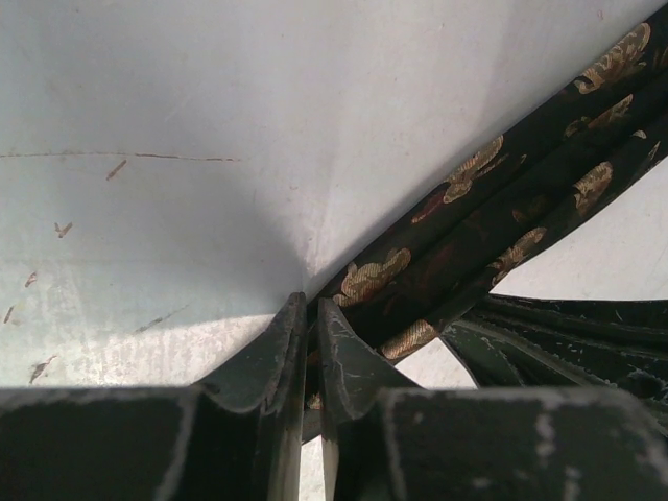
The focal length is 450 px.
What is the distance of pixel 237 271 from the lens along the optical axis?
13.4 centimetres

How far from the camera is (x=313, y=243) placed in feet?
0.471

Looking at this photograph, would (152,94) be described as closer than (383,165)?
Yes

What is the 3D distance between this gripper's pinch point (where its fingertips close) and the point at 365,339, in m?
0.028

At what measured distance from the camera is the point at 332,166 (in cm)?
13.3

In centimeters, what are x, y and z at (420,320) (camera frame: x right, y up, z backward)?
(3.0, -2.5, -16.1)

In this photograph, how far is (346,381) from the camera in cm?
7.7

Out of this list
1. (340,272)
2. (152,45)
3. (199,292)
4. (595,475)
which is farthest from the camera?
(340,272)

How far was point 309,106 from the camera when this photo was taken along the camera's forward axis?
120 mm

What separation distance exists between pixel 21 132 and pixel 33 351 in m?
0.059

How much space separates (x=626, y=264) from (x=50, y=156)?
0.938 ft

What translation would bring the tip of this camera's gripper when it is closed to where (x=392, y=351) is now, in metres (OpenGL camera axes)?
(0.030, -0.018, -0.011)

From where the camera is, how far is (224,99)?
109 mm

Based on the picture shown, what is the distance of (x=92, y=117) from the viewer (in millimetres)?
96

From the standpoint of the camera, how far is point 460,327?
0.544 feet

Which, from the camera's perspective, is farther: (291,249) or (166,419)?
(291,249)

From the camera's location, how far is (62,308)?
0.113 metres

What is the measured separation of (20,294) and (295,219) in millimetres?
75

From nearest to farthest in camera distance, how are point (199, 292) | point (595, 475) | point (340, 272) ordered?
point (595, 475) < point (199, 292) < point (340, 272)

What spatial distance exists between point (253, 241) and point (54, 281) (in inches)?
2.07

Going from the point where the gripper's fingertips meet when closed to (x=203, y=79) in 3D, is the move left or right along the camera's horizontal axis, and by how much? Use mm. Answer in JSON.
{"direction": "left", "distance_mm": 22}

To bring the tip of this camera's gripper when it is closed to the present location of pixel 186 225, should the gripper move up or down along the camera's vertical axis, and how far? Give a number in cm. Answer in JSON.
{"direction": "up", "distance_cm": 2.5}

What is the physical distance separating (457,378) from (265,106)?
17.5 cm

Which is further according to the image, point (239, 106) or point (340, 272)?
point (340, 272)

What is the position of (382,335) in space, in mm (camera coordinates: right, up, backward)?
(17, -31, -163)

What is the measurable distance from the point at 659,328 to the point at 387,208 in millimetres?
84

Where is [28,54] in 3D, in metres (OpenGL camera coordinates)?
(-0.061, 0.039, -0.086)
